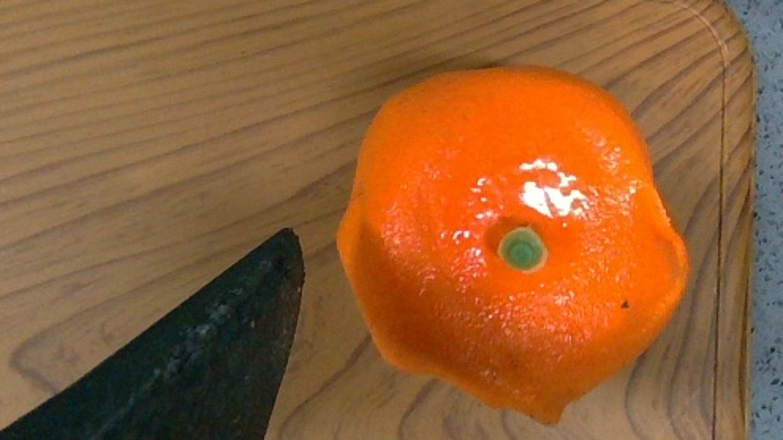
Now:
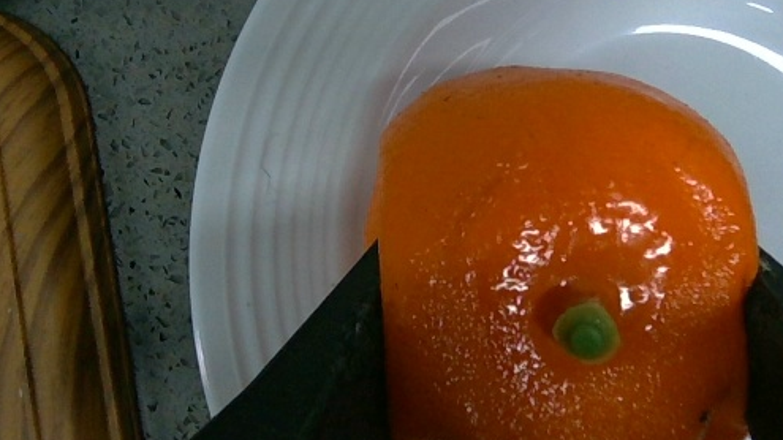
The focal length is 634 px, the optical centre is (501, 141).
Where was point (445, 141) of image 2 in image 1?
moved
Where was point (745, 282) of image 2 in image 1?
on the gripper
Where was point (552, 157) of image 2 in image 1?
moved
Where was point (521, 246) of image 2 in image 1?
moved
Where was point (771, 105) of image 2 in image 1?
out of view
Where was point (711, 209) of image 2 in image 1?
moved
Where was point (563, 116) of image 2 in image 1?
moved
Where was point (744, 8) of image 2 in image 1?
out of view
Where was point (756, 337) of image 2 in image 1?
on the gripper
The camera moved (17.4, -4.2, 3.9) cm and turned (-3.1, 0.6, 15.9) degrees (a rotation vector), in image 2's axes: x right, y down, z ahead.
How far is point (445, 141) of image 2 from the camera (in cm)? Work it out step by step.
Same point in image 1: it moved, so can't triangulate
Depth by eye ≈ 9.1 cm
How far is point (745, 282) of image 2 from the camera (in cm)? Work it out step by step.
Same point in image 1: it moves with the camera, so can't triangulate
Depth by eye ≈ 8.8 cm
